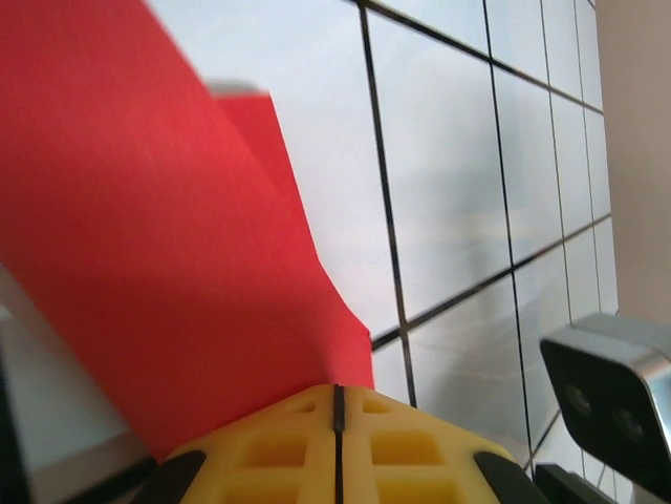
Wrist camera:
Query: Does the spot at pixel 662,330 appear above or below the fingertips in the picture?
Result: The spot at pixel 662,330 appears above the fingertips in the picture.
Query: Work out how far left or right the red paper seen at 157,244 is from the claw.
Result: About 3.3 centimeters left.
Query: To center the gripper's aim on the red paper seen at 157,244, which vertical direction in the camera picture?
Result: Up, in the camera frame.
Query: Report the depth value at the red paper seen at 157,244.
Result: 7.4 centimeters.
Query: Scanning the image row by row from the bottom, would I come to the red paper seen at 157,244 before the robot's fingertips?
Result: No.
